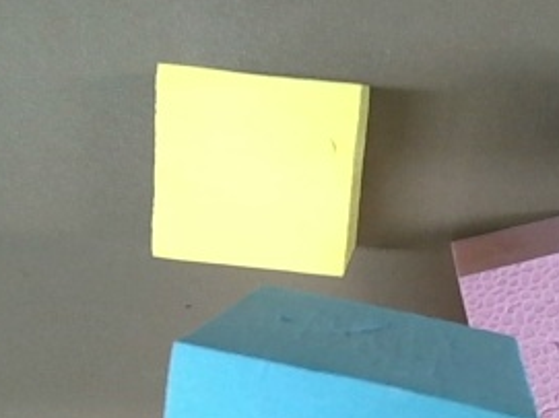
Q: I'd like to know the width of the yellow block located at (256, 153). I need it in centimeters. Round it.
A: 6
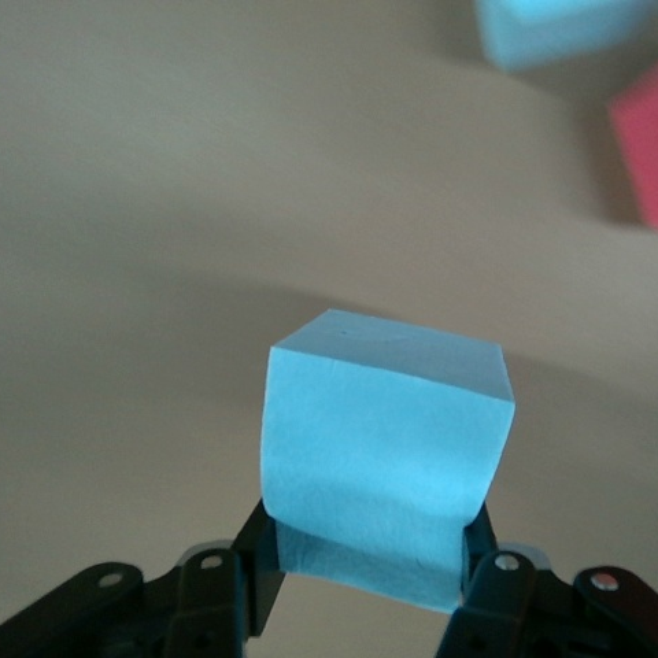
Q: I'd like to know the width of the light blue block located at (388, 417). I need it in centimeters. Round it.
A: 6
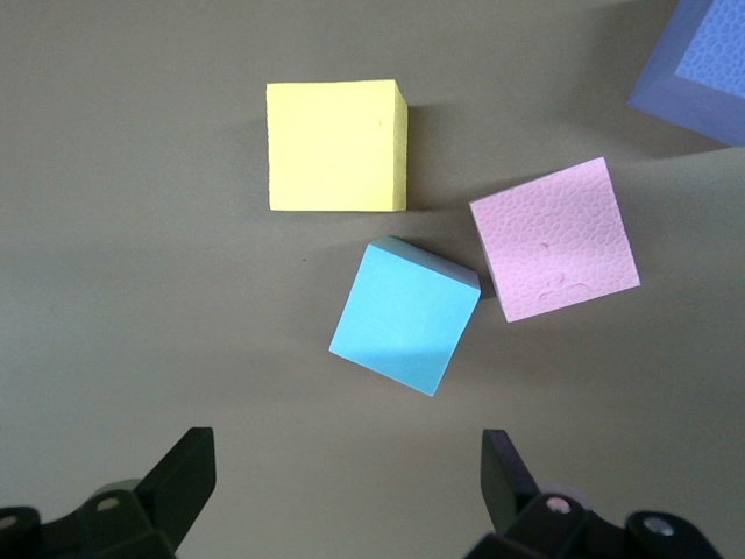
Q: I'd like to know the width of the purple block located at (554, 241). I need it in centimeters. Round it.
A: 6
